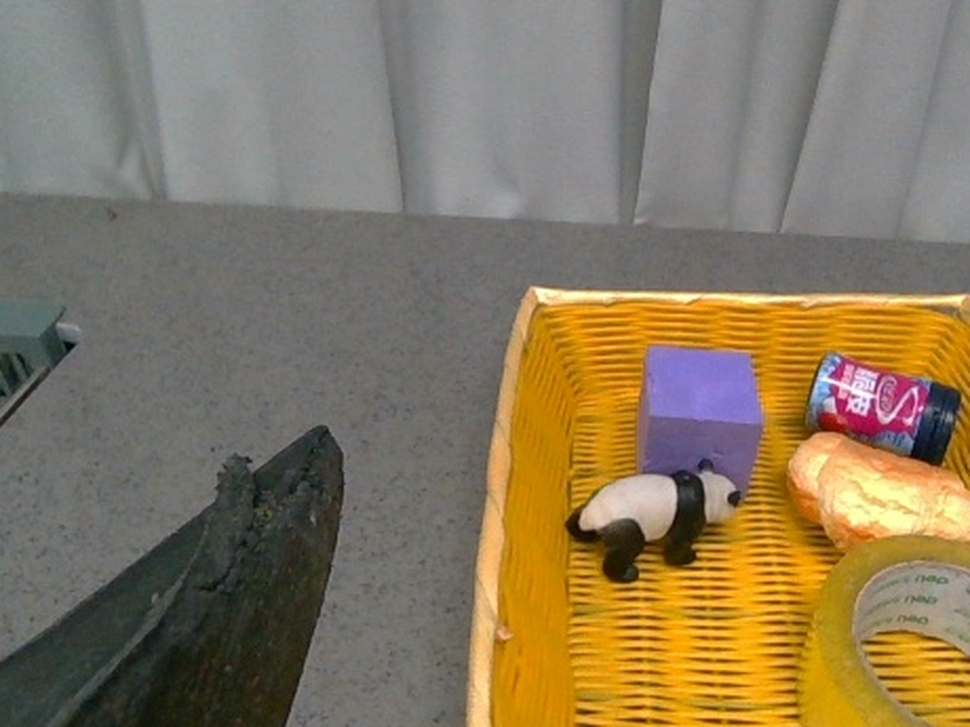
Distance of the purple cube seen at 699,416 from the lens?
Roughly 16.6 in
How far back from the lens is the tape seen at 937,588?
Roughly 14.7 in
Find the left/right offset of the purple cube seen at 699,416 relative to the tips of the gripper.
Right by 1.5 in
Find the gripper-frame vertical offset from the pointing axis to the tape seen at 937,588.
Down by 9.1 in
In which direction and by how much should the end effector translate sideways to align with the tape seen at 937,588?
Right by 5.4 in
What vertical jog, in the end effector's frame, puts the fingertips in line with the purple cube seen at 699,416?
Down by 7.6 in
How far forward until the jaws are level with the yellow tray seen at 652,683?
Roughly 6.2 in
